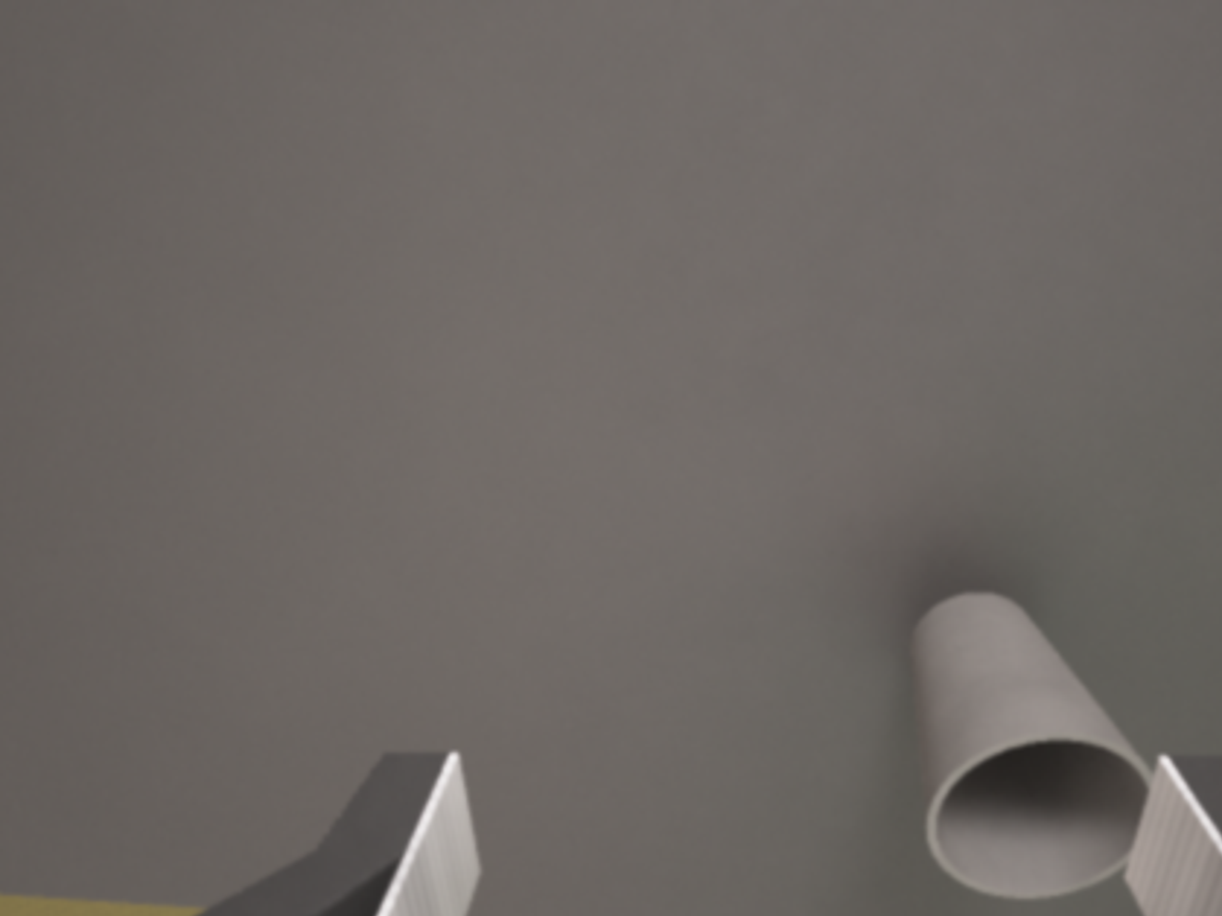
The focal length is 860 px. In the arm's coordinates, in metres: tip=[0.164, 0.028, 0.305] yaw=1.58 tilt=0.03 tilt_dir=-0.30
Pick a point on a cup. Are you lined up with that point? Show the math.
Cup: at (1025, 792)
Where the gripper would land: (768, 370)
Gap right in the picture ~ 0.104 m
Gap up in the picture ~ -0.153 m
Picture right, in the arm's axes = (cos(yaw), sin(yaw)) = (cos(1.58), sin(1.58)) = (-0.009, 1.000)
Picture up, in the arm's axes = (-sin(yaw), cos(yaw)) = (-1.000, -0.009)
Move = gap right * picture right + gap up * picture up = 0.104 * (-0.009, 1.000) + (-0.153) * (-1.000, -0.009) = (0.152, 0.105) m
New position = tip + move = (0.164, 0.028) + (0.152, 0.105) = (0.316, 0.133) m
Distance to move = sqrt(0.152**2 + 0.105**2) = 0.185 m
Lined up (within 0.02 m)? 0.185 >= 0.02, so no
